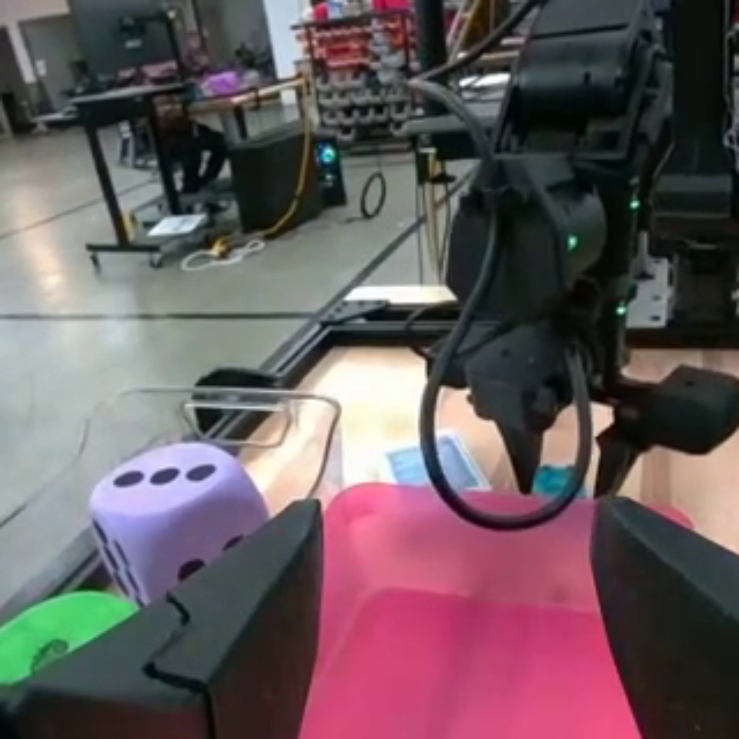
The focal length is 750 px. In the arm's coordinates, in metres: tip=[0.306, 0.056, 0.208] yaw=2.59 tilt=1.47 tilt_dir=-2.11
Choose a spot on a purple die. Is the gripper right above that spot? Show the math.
Purple die: pixel (181, 502)
Going straight down, the gripper lands: below the picture
Offset right in the picture ≈ -0.145 m
Offset up in the picture ≈ 0.245 m
Picture right, in the arm's axes = (cos(yaw), sin(yaw)) = (cos(2.59), sin(2.59)) = (-0.852, 0.524)
Picture up, in the arm's axes = (-sin(yaw), cos(yaw)) = (-0.524, -0.852)
Move = offset right · picture right + offset up · picture up = -0.145 · (-0.852, 0.524) + 0.245 · (-0.524, -0.852) = (-0.005, -0.285) m
Goal = tip + move = (0.306, 0.056) + (-0.005, -0.285) = (0.301, -0.229) m
Length of the move = √((-0.005)² + (-0.285)²) = 0.285 m
Lined up (within 0.02 m)? 0.285 ≥ 0.02, so no
